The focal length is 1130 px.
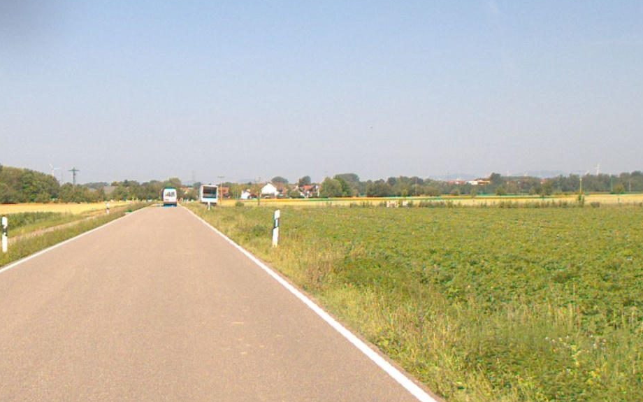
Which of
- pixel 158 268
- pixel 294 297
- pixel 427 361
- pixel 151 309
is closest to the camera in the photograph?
pixel 427 361

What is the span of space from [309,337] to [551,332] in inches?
116

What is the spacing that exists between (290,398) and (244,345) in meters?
2.83

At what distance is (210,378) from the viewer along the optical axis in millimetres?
9214

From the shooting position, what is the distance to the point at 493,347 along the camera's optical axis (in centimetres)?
926

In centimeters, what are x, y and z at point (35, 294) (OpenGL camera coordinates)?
(-438, -138, -1701)

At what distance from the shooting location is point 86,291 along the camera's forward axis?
17319mm

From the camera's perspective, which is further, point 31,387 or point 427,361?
point 427,361

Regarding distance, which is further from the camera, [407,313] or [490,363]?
[407,313]

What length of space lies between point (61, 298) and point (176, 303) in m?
2.01

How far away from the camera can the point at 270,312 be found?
14.4 m

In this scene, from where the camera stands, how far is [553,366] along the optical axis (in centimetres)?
871

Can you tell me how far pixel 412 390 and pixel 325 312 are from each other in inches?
215

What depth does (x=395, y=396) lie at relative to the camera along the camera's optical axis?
28.5 ft

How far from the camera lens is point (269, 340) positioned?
38.7 ft

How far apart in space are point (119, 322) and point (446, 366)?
4.82 m

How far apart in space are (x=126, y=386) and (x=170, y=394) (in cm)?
48

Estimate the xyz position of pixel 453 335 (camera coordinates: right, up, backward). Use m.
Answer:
(1.22, -1.19, -10.69)

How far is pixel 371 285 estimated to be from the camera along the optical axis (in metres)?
15.9

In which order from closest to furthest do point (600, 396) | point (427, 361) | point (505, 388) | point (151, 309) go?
point (600, 396) → point (505, 388) → point (427, 361) → point (151, 309)

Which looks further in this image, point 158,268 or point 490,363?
point 158,268

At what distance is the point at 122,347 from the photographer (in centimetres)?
1103

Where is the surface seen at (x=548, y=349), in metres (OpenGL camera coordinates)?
(1.76, -1.11, -9.10)
